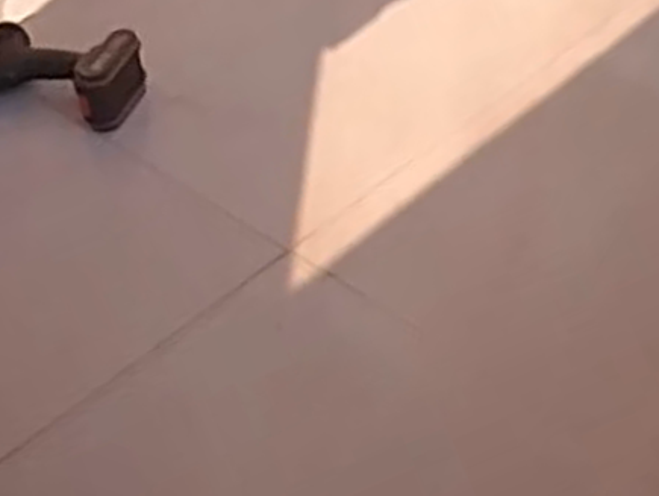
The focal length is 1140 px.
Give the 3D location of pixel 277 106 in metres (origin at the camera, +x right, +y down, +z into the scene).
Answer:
(-0.057, -0.157, 1.285)

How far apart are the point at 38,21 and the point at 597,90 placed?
677mm

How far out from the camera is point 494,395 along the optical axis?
3.369ft

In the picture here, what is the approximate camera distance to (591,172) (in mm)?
1249

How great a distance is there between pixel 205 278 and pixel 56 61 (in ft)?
1.185

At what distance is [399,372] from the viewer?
1.039 meters

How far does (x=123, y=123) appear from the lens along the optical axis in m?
1.256

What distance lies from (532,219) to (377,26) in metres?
0.374

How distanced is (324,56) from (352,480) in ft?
1.929

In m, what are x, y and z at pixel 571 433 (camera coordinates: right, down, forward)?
(0.217, 0.165, 1.001)

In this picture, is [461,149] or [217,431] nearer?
[217,431]

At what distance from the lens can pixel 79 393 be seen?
1008 millimetres

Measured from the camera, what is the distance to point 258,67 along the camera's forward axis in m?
1.341

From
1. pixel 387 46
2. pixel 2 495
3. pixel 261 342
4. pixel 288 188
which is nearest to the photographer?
pixel 2 495

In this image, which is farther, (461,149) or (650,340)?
(461,149)

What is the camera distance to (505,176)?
1229 millimetres

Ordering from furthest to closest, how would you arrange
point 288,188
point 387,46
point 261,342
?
point 387,46 > point 288,188 > point 261,342

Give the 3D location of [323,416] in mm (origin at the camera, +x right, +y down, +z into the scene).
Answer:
(-5, 150, 1010)

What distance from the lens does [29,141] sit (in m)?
1.246

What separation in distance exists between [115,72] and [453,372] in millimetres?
510

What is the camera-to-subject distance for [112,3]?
4.673ft

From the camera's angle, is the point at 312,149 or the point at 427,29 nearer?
the point at 312,149

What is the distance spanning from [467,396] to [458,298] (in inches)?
4.73
